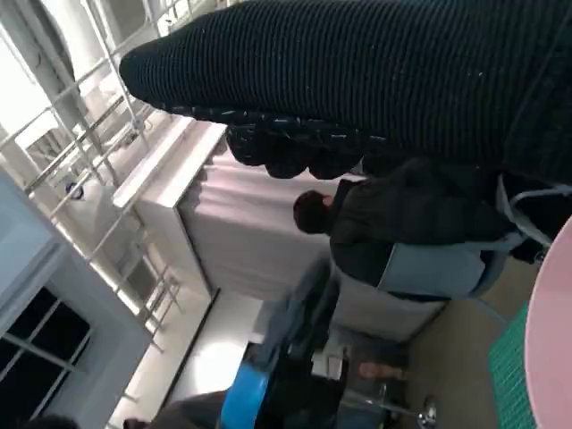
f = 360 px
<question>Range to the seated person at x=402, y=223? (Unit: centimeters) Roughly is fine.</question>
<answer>101 centimeters</answer>
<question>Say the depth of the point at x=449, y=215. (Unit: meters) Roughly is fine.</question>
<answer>0.97 meters</answer>
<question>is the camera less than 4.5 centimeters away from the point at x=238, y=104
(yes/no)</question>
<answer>no</answer>
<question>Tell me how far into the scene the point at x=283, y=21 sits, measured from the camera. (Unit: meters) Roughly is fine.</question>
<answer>0.06 meters</answer>
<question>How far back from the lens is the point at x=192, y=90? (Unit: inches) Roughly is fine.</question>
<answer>3 inches</answer>
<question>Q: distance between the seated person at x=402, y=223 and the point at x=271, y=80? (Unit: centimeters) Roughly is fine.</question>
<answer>100 centimeters</answer>
